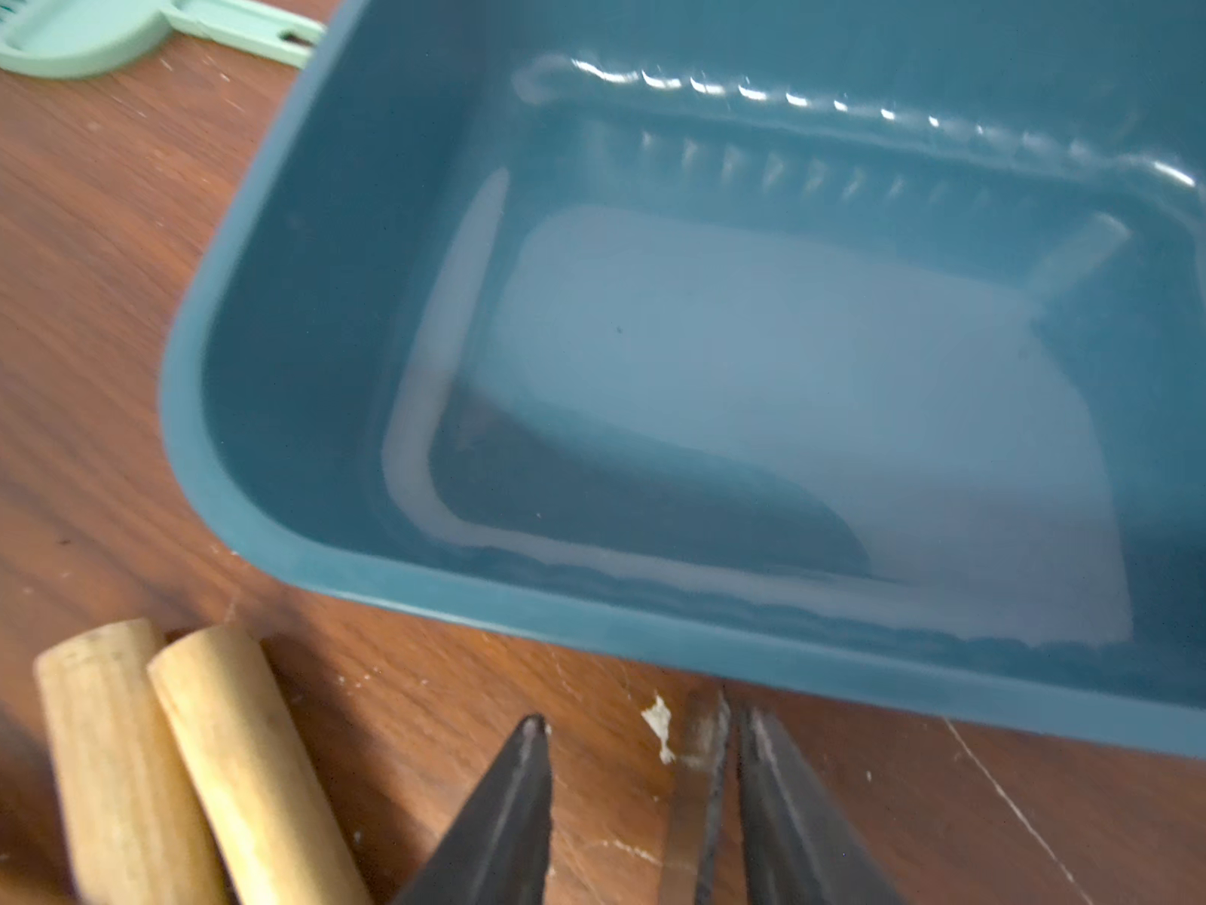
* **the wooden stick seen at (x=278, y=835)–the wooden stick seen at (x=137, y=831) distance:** 1.3 inches
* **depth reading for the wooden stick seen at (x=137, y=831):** 4.7 inches
